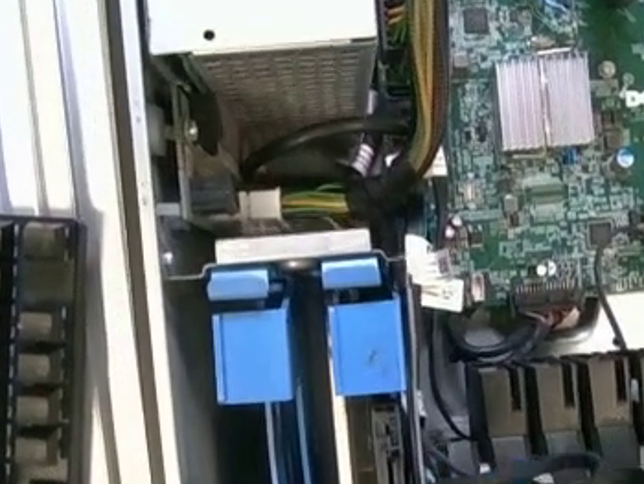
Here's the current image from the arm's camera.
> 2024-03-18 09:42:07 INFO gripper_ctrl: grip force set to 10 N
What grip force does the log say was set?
The log says the grip force was set to 10 N.
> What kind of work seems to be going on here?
It looks like someone is servicing or inspecting the inside of an opened computer or server.
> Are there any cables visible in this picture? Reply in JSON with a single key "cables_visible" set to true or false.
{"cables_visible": true}
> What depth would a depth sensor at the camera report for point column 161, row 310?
19.5 centimeters.
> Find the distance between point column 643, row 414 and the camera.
26.8 centimeters.
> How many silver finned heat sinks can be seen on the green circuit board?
There is one silver finned heat sink on the green board.
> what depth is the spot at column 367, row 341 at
20.9 centimeters.
